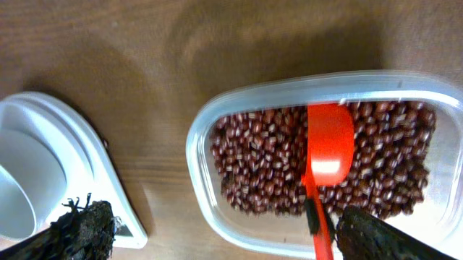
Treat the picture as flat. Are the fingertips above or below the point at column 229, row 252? above
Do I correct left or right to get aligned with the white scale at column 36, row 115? left
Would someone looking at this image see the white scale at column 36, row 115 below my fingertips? no
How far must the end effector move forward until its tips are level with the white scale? 14.2 centimetres
